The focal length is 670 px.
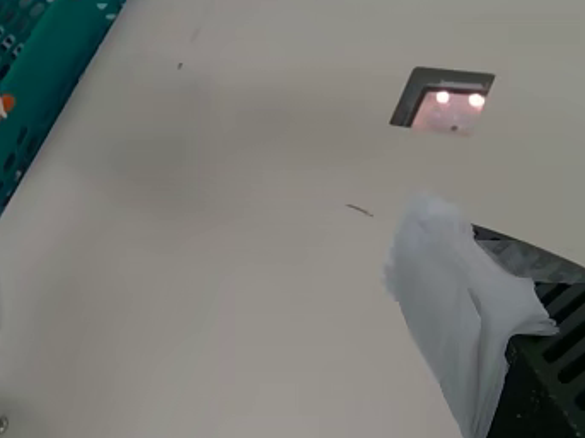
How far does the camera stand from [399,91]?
1.658 ft

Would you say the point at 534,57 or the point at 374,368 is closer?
the point at 374,368

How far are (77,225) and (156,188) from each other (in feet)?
0.289

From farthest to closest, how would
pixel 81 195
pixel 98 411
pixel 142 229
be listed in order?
pixel 81 195, pixel 142 229, pixel 98 411

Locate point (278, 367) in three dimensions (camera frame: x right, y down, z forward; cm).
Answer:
(-1.0, 10.0, 44.9)

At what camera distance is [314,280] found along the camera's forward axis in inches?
18.34

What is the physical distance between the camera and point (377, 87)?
51.6cm

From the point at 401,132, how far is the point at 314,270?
0.384 ft

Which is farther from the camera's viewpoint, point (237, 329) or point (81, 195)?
point (81, 195)

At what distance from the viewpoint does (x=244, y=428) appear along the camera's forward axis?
44.0cm

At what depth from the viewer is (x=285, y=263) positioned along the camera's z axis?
48.3cm

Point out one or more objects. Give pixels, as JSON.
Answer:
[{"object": "basket", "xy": [40, 17]}]

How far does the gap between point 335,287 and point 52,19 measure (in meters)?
0.413

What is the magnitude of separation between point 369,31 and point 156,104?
0.207m

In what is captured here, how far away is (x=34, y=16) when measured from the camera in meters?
0.885

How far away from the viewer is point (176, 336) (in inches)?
19.55

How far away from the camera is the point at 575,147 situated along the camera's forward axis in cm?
42.9

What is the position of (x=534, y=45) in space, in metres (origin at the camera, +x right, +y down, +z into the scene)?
(0.163, -0.118, 0.473)
